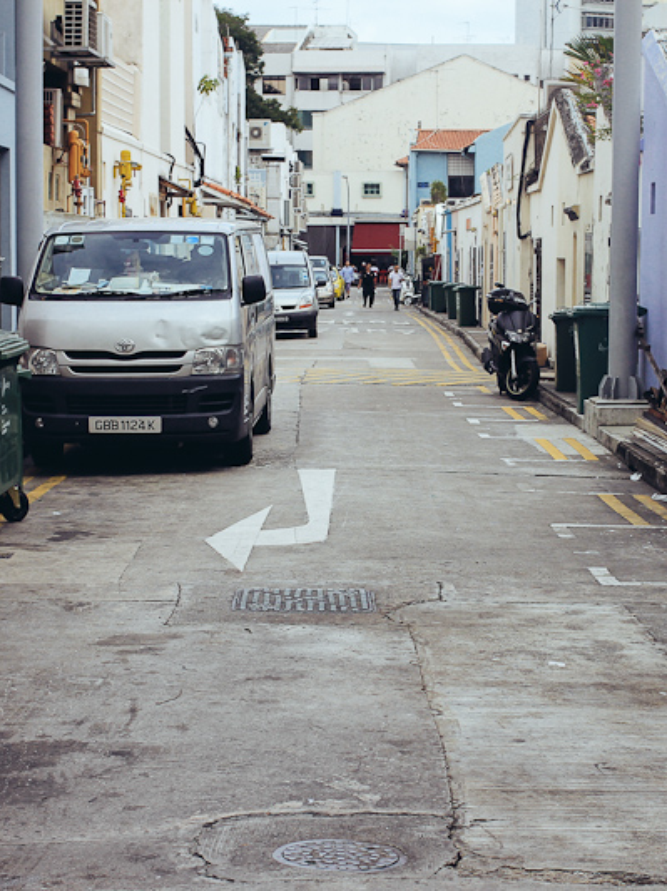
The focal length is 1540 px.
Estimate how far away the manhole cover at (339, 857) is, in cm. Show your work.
Endpoints: (273, 852), (406, 860)
Actual size ≈ 40.0 cm
Size in pixels = √((406 - 273)² + (860 - 852)²) = 133 px
Depth = focal length · actual size / size in pixels = 1540 · 40.0 / 133 = 463.2 cm
